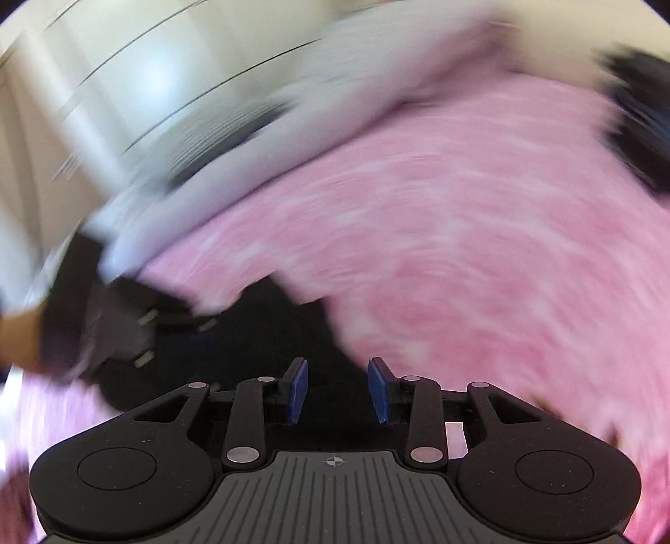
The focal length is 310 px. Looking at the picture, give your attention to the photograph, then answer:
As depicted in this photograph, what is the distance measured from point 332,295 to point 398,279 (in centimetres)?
8.1

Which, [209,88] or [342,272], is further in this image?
[209,88]

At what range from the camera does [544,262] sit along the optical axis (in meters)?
0.272

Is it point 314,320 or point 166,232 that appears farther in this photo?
point 166,232

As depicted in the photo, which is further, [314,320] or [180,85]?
[180,85]

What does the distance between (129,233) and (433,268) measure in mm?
683

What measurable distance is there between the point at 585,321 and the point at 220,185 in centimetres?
70.0

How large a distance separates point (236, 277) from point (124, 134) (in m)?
1.807

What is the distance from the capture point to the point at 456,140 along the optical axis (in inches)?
19.72

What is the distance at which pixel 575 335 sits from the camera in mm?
209

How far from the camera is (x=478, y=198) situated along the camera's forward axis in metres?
0.378

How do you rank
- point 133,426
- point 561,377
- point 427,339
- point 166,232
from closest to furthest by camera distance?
point 133,426, point 561,377, point 427,339, point 166,232

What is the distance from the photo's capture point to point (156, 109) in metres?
1.469

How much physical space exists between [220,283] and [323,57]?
0.747 m

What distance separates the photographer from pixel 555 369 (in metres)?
0.202

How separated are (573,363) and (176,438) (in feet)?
0.913

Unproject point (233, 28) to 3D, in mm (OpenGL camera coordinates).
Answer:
(-605, 1604, -1347)

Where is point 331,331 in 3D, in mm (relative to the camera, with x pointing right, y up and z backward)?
(0, -48, -329)

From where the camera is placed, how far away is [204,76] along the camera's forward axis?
58.08 inches

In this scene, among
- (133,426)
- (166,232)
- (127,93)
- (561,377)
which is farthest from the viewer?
(127,93)

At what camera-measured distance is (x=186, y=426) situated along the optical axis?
0.064 meters

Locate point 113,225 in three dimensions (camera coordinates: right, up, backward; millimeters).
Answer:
(-587, 165, -673)

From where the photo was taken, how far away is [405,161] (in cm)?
51.2
